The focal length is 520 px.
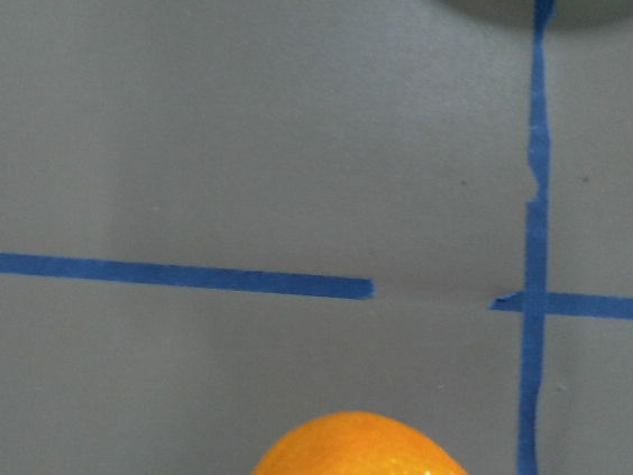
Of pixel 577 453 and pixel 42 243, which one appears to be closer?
pixel 577 453

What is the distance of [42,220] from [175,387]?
0.10 m

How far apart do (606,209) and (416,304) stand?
0.319 ft

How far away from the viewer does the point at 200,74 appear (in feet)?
0.83

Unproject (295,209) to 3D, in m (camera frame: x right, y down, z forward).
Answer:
(-0.010, -0.013, 0.245)

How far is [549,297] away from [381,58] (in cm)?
13.6

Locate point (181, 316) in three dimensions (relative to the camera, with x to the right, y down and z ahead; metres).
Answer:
(-0.064, 0.037, 0.244)

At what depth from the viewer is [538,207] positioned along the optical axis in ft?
0.79

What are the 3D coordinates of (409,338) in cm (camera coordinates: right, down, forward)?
(4.3, 4.6, 23.8)

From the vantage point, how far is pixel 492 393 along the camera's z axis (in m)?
0.23

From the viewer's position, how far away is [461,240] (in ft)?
0.79

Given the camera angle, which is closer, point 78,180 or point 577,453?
point 577,453

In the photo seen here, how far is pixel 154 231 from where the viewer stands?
248mm

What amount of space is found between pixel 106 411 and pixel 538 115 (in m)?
0.24

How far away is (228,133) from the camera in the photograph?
0.819 feet

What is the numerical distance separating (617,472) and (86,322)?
251mm

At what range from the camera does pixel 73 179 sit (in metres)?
0.25

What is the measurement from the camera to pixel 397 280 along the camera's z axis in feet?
0.79

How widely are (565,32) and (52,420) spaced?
30.4 cm

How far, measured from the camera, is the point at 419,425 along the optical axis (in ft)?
0.77
